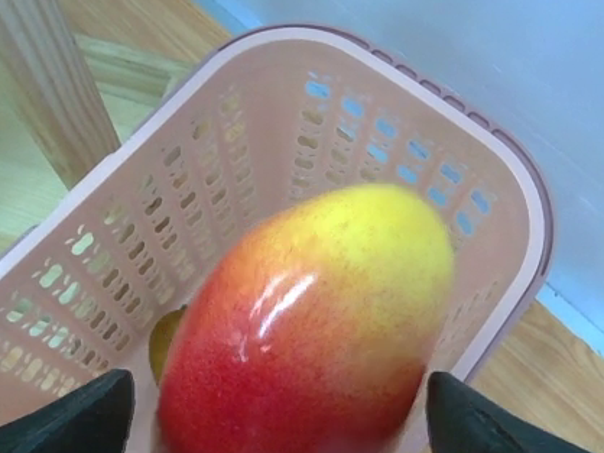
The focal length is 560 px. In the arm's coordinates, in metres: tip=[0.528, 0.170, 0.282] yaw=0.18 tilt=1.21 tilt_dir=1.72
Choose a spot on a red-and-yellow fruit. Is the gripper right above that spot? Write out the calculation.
Red-and-yellow fruit: pixel (301, 350)
Spot straight below the gripper: (277, 385)
Offset right in the picture ≈ 0.005 m
Offset up in the picture ≈ 0.003 m
Picture right, in the arm's axes = (cos(yaw), sin(yaw)) = (cos(0.18), sin(0.18)) = (0.984, 0.179)
Picture up, in the arm's axes = (-sin(yaw), cos(yaw)) = (-0.179, 0.984)
Move = offset right * picture right + offset up * picture up = 0.005 * (0.984, 0.179) + 0.003 * (-0.179, 0.984) = (0.004, 0.004) m
Target = tip + move = (0.528, 0.170) + (0.004, 0.004) = (0.532, 0.174) m
Length of the move = sqrt(0.004^2 + 0.004^2) = 0.006 m
Lined up (within 0.02 m)? 0.006 < 0.02, so yes
